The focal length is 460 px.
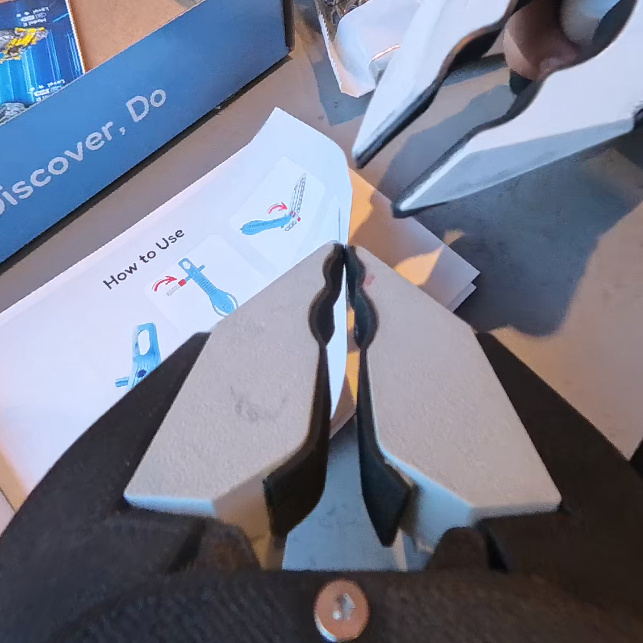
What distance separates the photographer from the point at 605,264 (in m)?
0.21

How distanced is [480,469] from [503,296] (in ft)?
0.50

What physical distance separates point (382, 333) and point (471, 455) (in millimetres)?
32

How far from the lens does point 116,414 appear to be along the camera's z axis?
0.264 ft

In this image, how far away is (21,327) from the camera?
19.6 centimetres

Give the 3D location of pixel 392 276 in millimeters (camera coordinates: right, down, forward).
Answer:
(18, -12, 112)

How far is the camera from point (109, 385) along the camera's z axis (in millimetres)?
190

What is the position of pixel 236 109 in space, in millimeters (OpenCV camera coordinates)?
(-45, -116, 244)

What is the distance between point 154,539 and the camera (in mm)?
64

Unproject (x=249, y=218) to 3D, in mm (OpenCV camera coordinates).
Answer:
(-33, -50, 217)

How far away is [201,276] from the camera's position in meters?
0.21

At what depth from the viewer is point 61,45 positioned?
0.831 feet

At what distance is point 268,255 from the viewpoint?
0.21m

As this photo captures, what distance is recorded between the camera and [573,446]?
0.07 m
